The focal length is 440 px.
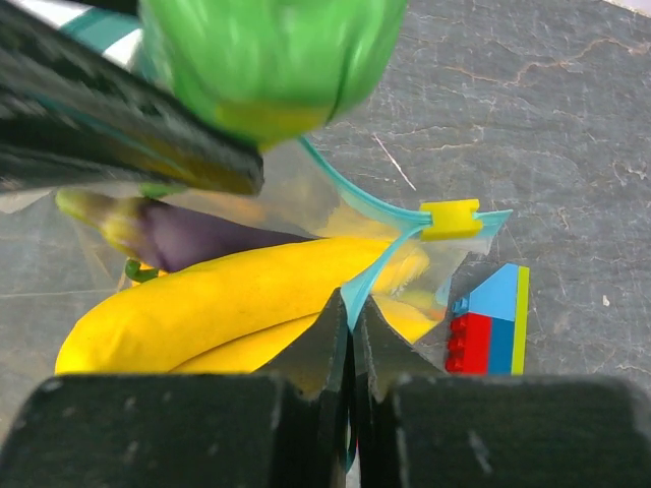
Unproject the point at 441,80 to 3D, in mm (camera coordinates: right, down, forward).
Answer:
(120, -168, 445)

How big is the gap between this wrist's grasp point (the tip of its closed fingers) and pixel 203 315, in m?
0.06

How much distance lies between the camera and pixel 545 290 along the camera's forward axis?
0.38 meters

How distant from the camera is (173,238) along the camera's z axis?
187 mm

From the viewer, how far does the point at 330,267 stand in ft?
0.63

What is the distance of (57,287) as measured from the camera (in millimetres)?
352

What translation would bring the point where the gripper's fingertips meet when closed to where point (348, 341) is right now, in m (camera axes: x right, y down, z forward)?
(-0.004, 0.005, -0.049)

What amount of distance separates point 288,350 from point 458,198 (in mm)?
343

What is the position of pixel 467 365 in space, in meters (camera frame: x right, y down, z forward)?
(0.106, 0.091, 0.321)

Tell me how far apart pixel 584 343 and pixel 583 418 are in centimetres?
39.9

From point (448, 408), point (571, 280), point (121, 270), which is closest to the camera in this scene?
point (448, 408)

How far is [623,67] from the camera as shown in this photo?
471mm

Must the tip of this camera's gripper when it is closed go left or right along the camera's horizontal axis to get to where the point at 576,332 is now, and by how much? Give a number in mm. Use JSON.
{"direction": "right", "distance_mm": 210}

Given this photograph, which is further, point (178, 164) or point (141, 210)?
point (141, 210)

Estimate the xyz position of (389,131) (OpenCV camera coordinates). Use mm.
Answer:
(62, -108, 420)

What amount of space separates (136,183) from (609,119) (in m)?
0.51

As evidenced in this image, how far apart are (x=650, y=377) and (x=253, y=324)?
1.207 feet

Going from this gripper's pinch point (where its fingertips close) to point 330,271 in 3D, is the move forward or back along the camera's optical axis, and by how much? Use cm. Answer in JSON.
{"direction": "forward", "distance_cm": 4.3}

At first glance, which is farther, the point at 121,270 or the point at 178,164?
the point at 121,270

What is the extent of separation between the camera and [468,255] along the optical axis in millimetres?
383

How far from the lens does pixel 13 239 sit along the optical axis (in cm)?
36.2

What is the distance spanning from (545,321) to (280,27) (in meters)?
0.38

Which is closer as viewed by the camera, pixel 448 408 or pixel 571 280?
pixel 448 408

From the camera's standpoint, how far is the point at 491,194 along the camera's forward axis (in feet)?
1.33

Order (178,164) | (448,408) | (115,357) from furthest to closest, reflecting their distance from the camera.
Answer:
(115,357)
(178,164)
(448,408)

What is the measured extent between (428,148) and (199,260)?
0.29 meters

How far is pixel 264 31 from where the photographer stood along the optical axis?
6.4cm
